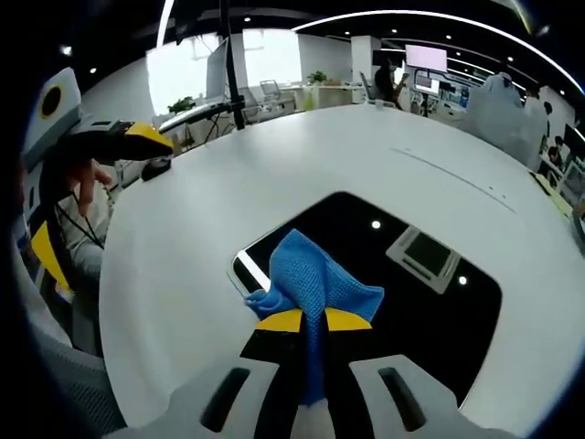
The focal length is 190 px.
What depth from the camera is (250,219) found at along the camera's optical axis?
0.220m

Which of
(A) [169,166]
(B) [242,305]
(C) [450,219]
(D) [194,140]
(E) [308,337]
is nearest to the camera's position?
(E) [308,337]

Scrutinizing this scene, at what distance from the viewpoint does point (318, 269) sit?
0.423ft

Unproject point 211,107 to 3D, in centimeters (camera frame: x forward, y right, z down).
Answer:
(50.1, -30.2, -38.0)

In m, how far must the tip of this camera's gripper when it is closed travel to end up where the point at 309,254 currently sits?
0.034

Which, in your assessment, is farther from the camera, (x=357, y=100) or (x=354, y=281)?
(x=357, y=100)

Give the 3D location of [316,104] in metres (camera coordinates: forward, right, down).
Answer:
(3.436, 0.279, -2.429)

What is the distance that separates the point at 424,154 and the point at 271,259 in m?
0.391

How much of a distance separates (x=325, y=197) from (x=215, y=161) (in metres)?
0.284

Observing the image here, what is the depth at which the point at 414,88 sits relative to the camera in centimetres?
201.6

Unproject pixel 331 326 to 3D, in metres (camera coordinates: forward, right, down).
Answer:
(0.083, 0.014, 0.050)

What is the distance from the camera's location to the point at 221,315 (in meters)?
0.134

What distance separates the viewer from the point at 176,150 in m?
1.629

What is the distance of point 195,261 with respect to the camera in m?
0.178

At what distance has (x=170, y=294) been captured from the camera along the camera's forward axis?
148mm

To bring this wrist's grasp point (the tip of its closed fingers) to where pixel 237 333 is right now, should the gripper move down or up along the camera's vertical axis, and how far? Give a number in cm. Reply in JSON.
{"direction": "down", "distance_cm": 2.9}

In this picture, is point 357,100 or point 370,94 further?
point 357,100

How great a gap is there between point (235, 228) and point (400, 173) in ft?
0.845

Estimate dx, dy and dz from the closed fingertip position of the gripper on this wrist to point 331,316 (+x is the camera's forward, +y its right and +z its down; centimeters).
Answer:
(-3.4, 0.4, -0.5)

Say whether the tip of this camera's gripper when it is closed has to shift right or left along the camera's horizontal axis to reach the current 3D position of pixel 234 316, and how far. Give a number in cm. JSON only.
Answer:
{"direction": "left", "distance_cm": 6.6}

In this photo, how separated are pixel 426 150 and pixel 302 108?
4.315m

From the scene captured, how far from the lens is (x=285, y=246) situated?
0.463 ft

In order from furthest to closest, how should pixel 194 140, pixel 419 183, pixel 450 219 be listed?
1. pixel 194 140
2. pixel 419 183
3. pixel 450 219

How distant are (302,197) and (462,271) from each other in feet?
0.673

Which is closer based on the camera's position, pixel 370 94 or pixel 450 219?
pixel 450 219

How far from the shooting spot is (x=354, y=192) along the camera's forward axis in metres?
0.242

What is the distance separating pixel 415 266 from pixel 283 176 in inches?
8.60
